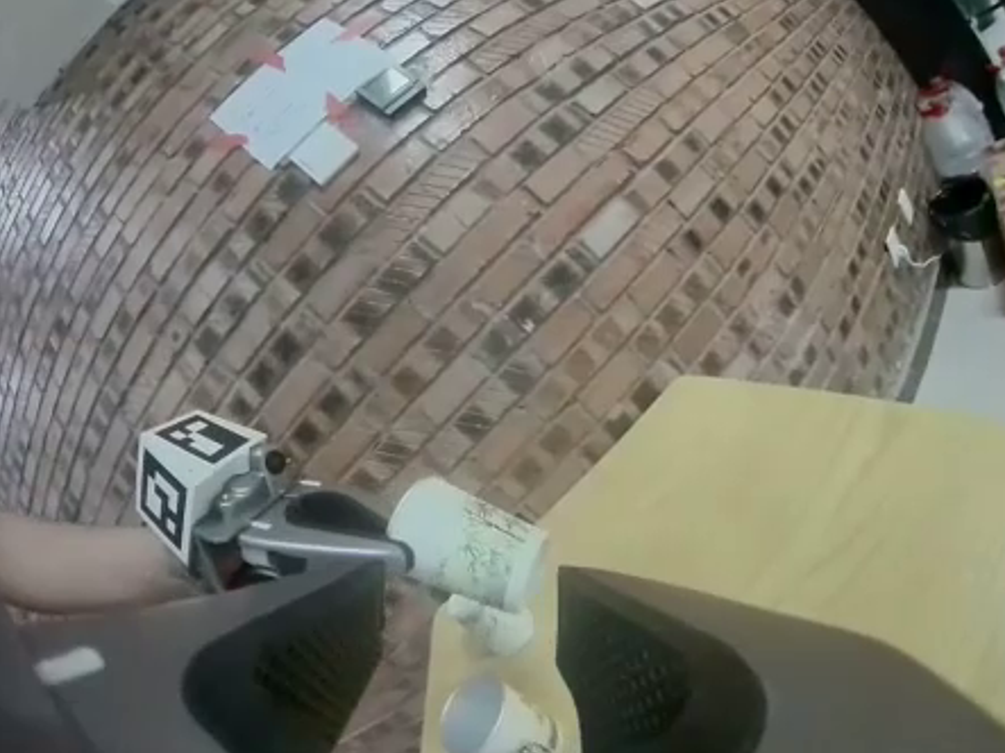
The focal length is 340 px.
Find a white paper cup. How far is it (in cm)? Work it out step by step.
Pixel: (479, 552)
Edges: (396, 513), (534, 582)
Apparent span = sqrt((534 - 396)^2 + (582 - 513)^2) = 154 px
True span ≈ 9.3 cm
Distance = focal length * true span / apparent span = 340 * 9.3 / 154 = 20.5 cm
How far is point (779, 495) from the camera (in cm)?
23.9
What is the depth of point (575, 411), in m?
0.541
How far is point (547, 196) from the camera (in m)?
0.496
